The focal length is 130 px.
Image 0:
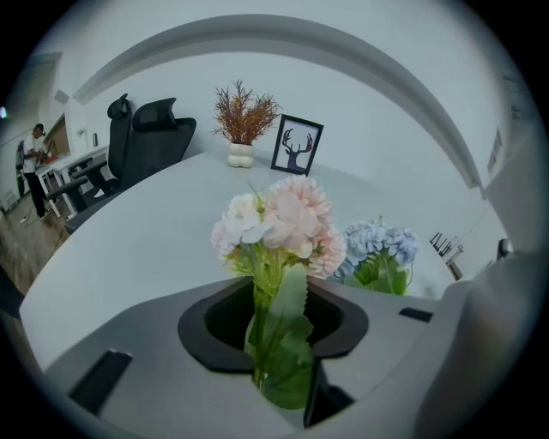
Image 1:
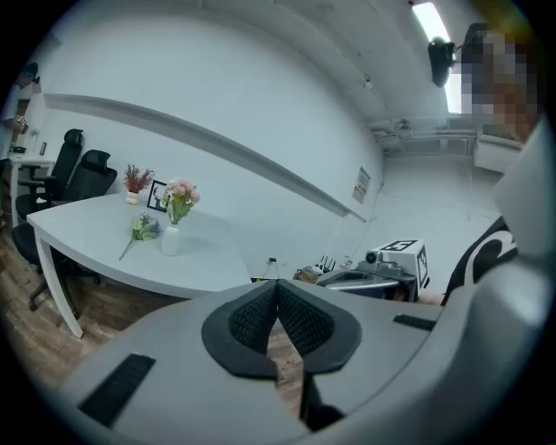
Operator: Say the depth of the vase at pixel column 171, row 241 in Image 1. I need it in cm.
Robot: 40 cm
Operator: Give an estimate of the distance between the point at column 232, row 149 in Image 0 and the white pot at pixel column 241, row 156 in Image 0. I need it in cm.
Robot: 4 cm
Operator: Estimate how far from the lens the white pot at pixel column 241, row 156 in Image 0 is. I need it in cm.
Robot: 40 cm
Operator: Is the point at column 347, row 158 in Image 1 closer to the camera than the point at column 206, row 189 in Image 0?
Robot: no
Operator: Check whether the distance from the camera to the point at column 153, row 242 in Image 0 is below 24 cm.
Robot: yes
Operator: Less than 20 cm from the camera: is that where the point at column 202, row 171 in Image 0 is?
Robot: no
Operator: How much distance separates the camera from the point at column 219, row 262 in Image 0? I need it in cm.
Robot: 15 cm
